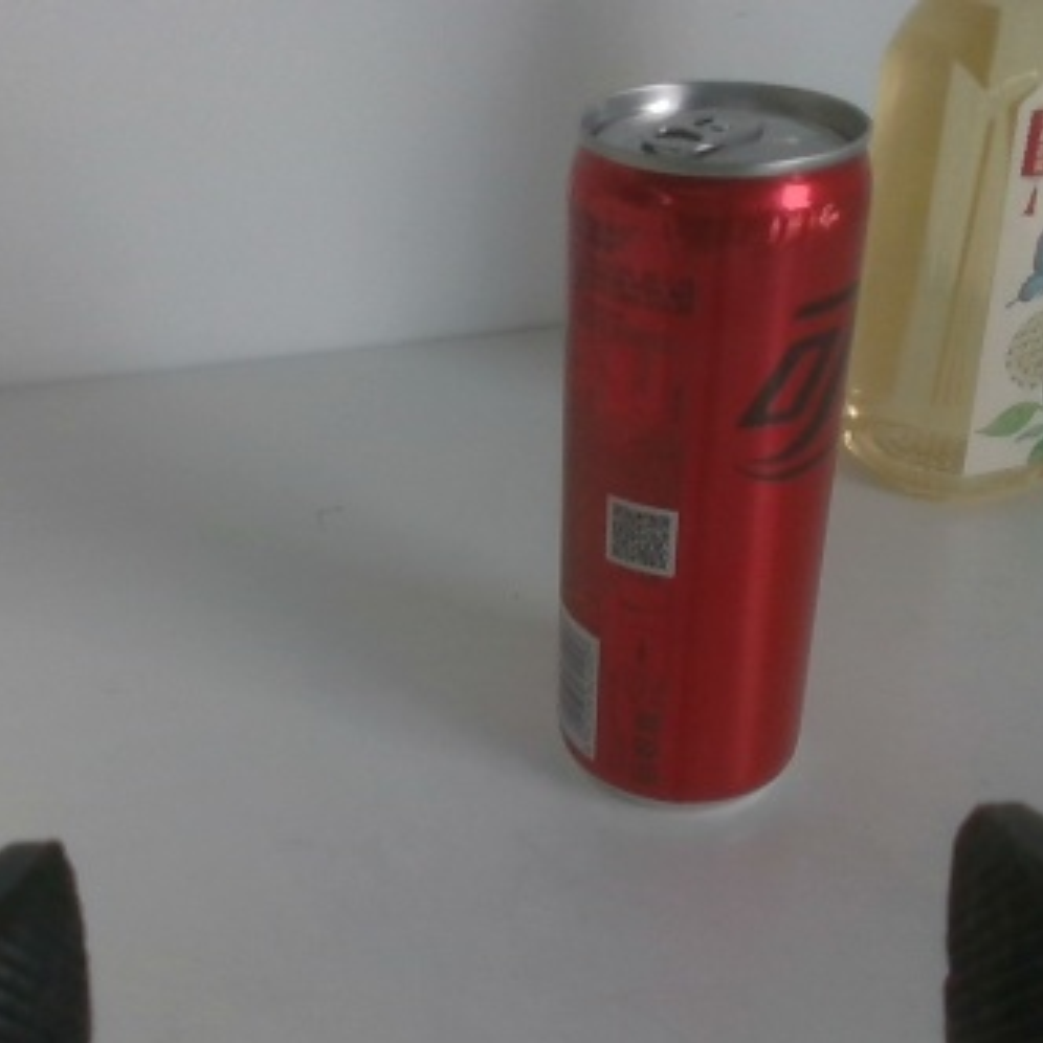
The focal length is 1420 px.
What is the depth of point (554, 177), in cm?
54.7
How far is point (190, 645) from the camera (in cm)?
39.6
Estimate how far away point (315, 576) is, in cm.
42.7
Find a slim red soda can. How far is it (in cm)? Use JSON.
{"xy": [717, 186], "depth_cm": 24.6}
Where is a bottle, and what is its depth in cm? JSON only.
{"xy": [1019, 76], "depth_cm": 37.1}
